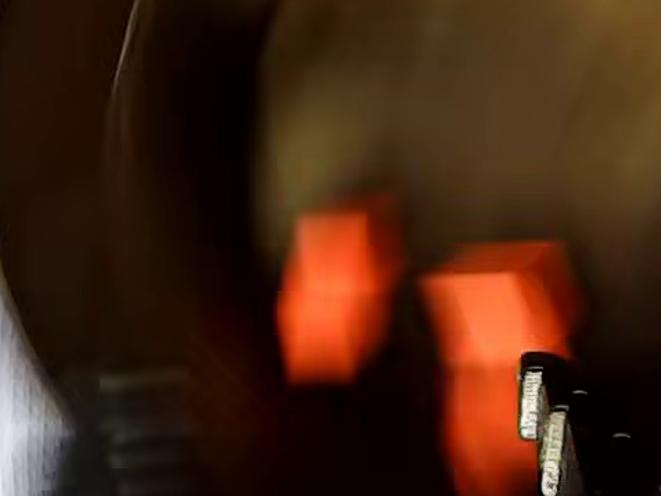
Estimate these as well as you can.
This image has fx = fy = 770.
what is distance of point (457, 103) to the camera
Options: 39 cm | 18 cm

18 cm

Are the camera and point (639, 35) separated by more than 30 cm?
Options: Yes | No

No

Where along the depth axis is point (366, 99), counting from the camera?
Options: 19 cm | 36 cm

19 cm

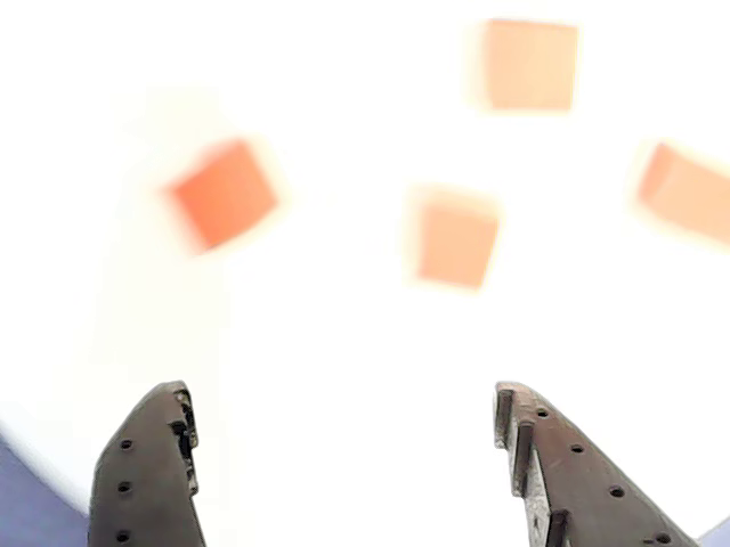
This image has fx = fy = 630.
what is distance of point (412, 292) to the camera
Options: 33 cm | 16 cm

16 cm

Are the camera and point (653, 45) separated by more than 9.7 cm?
Options: Yes | No

Yes

Where along the depth axis is point (637, 176), counting from the camera?
Options: 14 cm | 23 cm

14 cm

